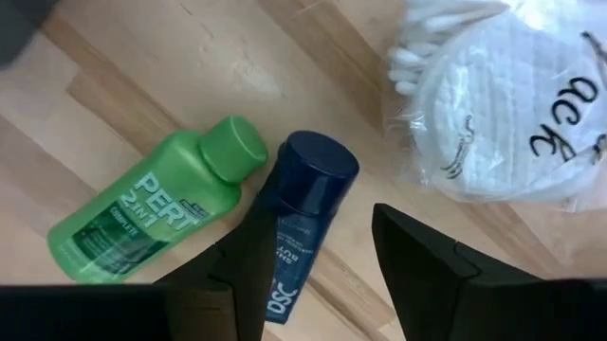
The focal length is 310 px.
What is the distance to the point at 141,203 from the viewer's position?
11.3 centimetres

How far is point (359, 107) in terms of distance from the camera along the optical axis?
0.403 feet

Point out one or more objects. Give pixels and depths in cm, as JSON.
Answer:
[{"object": "dark blue tube", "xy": [308, 175], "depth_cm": 10.2}, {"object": "green bottle", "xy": [142, 223], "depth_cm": 11.5}]

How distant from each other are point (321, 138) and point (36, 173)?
13.5 centimetres

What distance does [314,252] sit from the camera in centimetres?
12.0

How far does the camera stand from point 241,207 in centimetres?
14.1

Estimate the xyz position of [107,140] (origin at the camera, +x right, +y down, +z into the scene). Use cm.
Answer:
(-8.5, -1.2, 13.5)

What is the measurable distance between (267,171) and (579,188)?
11.4cm

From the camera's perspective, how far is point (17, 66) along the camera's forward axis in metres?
0.127

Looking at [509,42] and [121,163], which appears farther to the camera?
[121,163]

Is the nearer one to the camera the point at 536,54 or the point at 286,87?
the point at 536,54

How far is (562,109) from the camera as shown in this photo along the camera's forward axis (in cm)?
8.2

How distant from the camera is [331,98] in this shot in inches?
4.82

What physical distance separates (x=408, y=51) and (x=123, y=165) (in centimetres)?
12.7

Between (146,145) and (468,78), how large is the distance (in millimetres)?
126

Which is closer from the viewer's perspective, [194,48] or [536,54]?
[536,54]

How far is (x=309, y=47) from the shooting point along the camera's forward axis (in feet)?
0.383

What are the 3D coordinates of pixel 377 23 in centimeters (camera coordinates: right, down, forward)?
(2.8, -5.3, 11.2)
